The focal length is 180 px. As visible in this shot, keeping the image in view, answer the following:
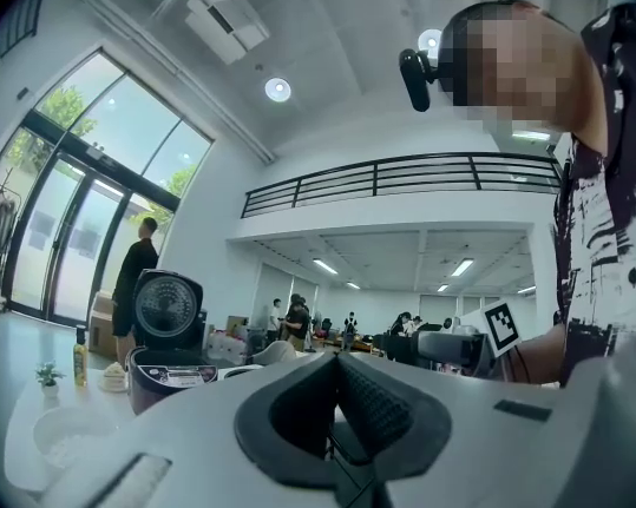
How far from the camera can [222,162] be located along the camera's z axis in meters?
3.719

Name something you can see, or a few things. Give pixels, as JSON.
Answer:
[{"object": "white tray", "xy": [66, 440]}, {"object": "rice cooker", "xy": [169, 369]}]

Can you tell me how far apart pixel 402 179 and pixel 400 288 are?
4722 millimetres

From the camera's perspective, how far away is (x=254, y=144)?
405.5cm

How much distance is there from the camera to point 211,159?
137.76 inches

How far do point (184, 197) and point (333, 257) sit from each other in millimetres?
3514

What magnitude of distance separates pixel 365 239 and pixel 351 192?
0.961 m

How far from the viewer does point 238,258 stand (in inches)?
160.92

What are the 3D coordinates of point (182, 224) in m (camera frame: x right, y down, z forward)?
(-2.621, -0.595, 3.024)

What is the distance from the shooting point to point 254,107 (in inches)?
154.93

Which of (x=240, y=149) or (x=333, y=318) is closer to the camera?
(x=240, y=149)

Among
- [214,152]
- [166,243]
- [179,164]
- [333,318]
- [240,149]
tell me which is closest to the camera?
[166,243]

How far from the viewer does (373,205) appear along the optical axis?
2.408 meters

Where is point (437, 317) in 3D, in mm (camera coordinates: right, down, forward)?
(4276, 2272, 5386)

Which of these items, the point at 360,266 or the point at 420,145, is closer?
the point at 420,145

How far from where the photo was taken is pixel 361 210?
247.3 centimetres

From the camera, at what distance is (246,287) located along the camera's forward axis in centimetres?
422.3

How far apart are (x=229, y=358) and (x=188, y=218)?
279.3 cm
